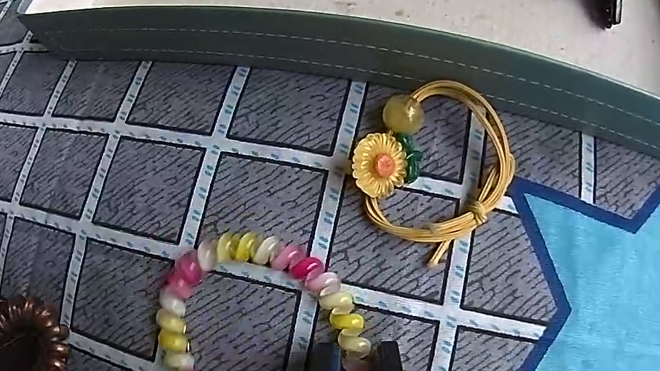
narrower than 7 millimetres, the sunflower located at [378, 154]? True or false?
false
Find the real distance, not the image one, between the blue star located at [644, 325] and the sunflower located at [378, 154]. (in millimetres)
114 millimetres
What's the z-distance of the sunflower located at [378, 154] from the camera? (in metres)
0.139 metres
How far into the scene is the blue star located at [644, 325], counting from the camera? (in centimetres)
13.3 centimetres
